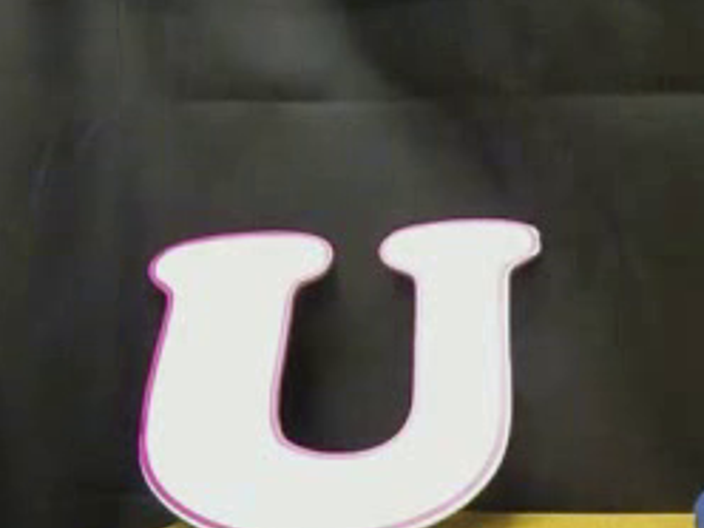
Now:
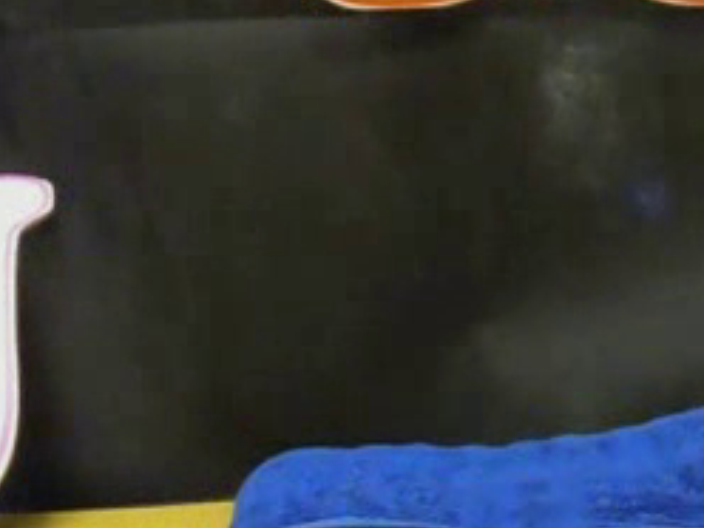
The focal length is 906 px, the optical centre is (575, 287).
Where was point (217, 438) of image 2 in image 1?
[678, 457]
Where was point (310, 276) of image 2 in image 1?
out of view
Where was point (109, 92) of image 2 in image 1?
[586, 150]
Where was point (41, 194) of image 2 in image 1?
[528, 238]
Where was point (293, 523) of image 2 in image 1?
out of view
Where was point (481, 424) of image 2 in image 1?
out of view
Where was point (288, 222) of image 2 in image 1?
out of view
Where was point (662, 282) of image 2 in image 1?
out of view
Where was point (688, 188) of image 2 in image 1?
out of view
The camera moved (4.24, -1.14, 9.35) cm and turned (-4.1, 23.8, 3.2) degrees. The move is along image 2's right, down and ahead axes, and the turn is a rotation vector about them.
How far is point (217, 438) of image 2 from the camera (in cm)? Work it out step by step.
In image 1: (678, 457)
Lens distortion: too large to triangulate
Depth by eye: about 58.3 cm
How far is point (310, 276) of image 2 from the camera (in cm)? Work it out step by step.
In image 1: out of view, so can't triangulate
Depth by eye: about 59.5 cm
